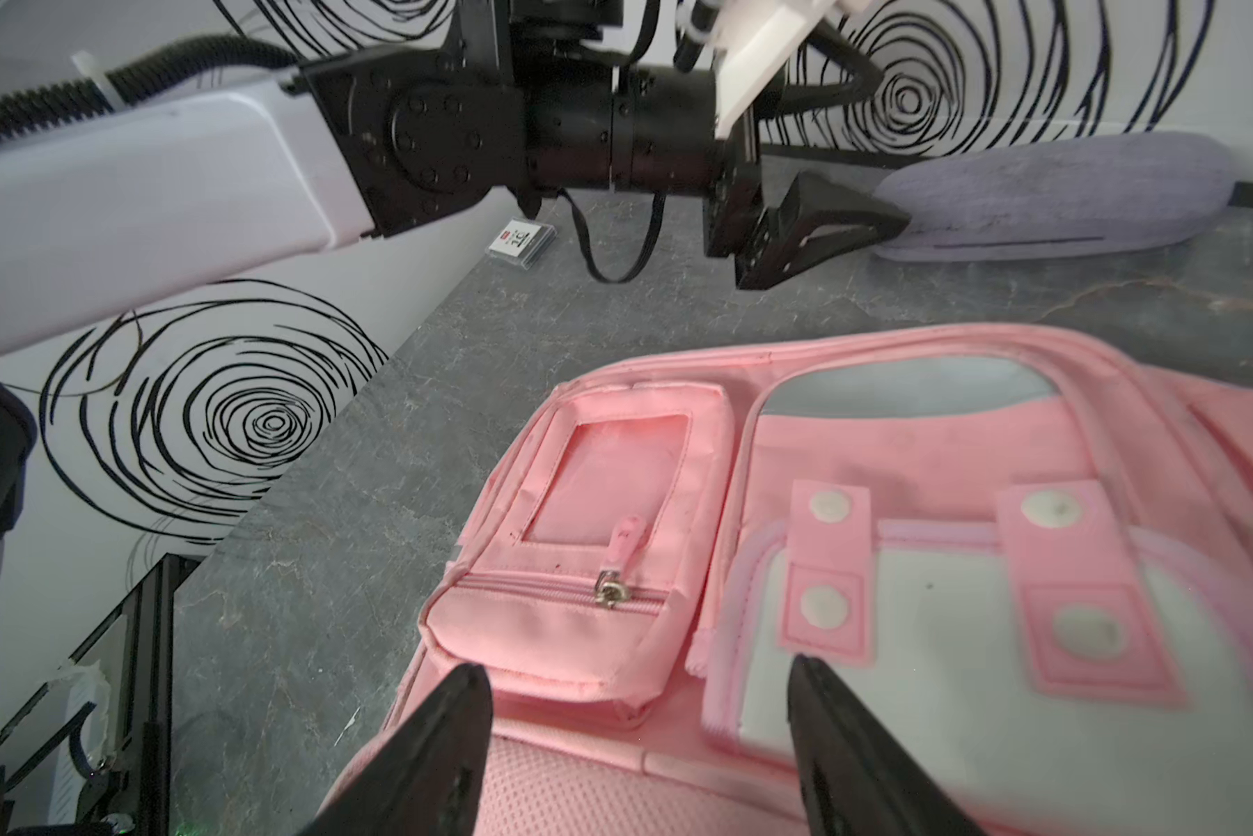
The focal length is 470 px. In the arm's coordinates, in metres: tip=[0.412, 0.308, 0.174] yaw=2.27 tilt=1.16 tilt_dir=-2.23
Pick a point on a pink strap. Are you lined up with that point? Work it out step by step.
Pink strap: pixel (1090, 622)
Spot straight below the gripper: (705, 709)
Error right in the image ≈ 0.095 m
Error up in the image ≈ 0.013 m
Image right, in the arm's axes = (cos(yaw), sin(yaw)) = (cos(2.27), sin(2.27)) = (-0.644, 0.765)
Image up, in the arm's axes = (-sin(yaw), cos(yaw)) = (-0.765, -0.644)
Move = error right × image right + error up × image up = 0.095 × (-0.644, 0.765) + 0.013 × (-0.765, -0.644) = (-0.071, 0.064) m
New position = tip + move = (0.412, 0.308) + (-0.071, 0.064) = (0.341, 0.372) m
Distance to move = √((-0.071)² + 0.064²) = 0.096 m
Lined up (within 0.02 m)? 0.096 ≥ 0.02, so no
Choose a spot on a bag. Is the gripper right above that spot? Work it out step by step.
Bag: pixel (1015, 520)
Spot straight below the gripper: (705, 709)
Error right in the image ≈ 0.094 m
Error up in the image ≈ 0.041 m
Image right, in the arm's axes = (cos(yaw), sin(yaw)) = (cos(2.27), sin(2.27)) = (-0.644, 0.765)
Image up, in the arm's axes = (-sin(yaw), cos(yaw)) = (-0.765, -0.644)
Move = error right × image right + error up × image up = 0.094 × (-0.644, 0.765) + 0.041 × (-0.765, -0.644) = (-0.092, 0.046) m
New position = tip + move = (0.412, 0.308) + (-0.092, 0.046) = (0.320, 0.354) m
Distance to move = √((-0.092)² + 0.046²) = 0.103 m
Lined up (within 0.02 m)? 0.103 ≥ 0.02, so no
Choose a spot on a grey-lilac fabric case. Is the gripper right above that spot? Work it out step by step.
Grey-lilac fabric case: pixel (1122, 193)
Spot straight below the gripper: (705, 709)
Error right in the image ≈ 0.215 m
Error up in the image ≈ 0.206 m
Image right, in the arm's axes = (cos(yaw), sin(yaw)) = (cos(2.27), sin(2.27)) = (-0.644, 0.765)
Image up, in the arm's axes = (-sin(yaw), cos(yaw)) = (-0.765, -0.644)
Move = error right × image right + error up × image up = 0.215 × (-0.644, 0.765) + 0.206 × (-0.765, -0.644) = (-0.296, 0.032) m
New position = tip + move = (0.412, 0.308) + (-0.296, 0.032) = (0.116, 0.340) m
Distance to move = √((-0.296)² + 0.032²) = 0.298 m
Lined up (within 0.02 m)? 0.298 ≥ 0.02, so no
